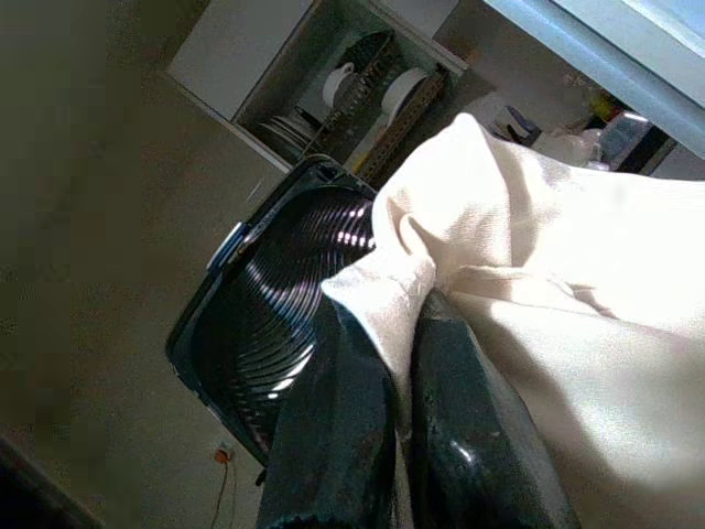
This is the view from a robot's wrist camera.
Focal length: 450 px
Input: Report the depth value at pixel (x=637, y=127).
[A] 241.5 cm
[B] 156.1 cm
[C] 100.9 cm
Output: C
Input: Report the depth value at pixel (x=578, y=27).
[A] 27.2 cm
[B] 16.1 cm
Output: A
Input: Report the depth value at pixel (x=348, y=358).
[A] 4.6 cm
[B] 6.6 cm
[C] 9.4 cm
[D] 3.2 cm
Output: B
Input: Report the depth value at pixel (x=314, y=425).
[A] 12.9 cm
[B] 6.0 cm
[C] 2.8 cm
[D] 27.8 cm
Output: B
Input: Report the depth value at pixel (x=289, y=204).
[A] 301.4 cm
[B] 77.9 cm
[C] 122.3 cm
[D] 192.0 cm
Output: B
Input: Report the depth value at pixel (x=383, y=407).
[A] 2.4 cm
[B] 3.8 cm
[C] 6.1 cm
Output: C
